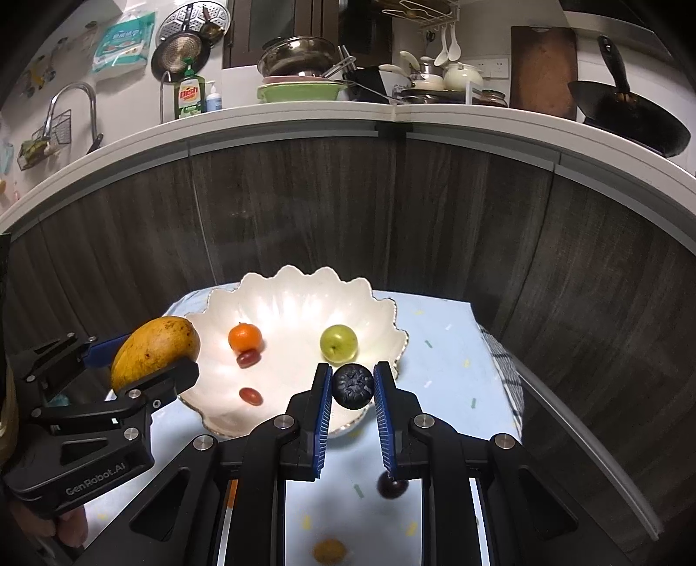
farther target (the blueberry at [353, 386], the scalloped bowl at [305, 296]): The scalloped bowl
nearest to cam (the spot at pixel [517, 313]|the spot at pixel [443, 222]): The spot at pixel [517, 313]
Distance (the scalloped bowl at [305, 296], the blueberry at [353, 386]): 31.7 centimetres
the spot at pixel [398, 331] camera range: 31.0 centimetres
